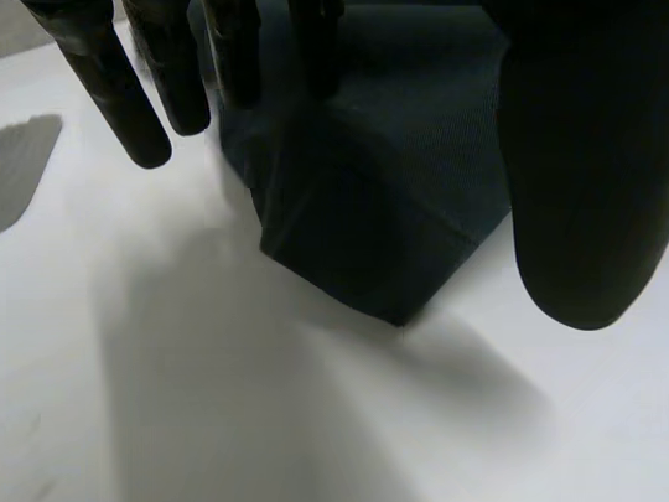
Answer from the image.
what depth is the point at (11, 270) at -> 8.1in
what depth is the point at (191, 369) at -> 5.9in
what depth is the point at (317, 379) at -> 5.5in
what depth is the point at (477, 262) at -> 6.5in
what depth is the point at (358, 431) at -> 5.0in
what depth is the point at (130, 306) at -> 6.9in
